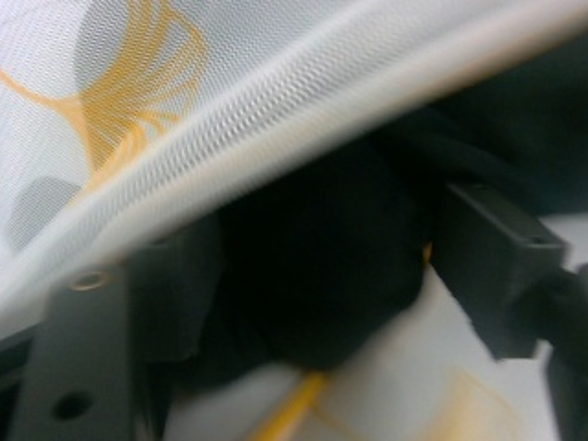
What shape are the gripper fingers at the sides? They're blocky, with straight edges and squared-off corners.
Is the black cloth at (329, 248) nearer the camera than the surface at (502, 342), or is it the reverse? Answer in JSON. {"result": "surface at (502, 342)"}
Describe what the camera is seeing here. A blurry close-up of dark gripper fingers around black, cloth-like material, with a pale patterned fabric draped across the upper left and a white and yellow surface below.
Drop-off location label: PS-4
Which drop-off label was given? The drop-off label is PS-4.
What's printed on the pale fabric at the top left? It has yellow-orange fan-like line motifs along with plain grey shapes.
